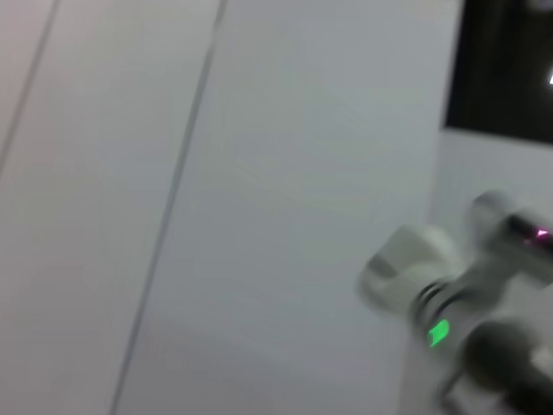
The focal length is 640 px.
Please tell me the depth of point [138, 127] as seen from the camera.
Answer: about 814 millimetres
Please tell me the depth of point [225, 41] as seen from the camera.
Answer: about 1041 millimetres
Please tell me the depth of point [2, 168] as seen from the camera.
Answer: about 559 millimetres
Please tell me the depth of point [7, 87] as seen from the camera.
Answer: about 547 millimetres
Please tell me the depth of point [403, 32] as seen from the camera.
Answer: about 1065 millimetres
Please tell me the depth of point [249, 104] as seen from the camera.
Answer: about 1014 millimetres
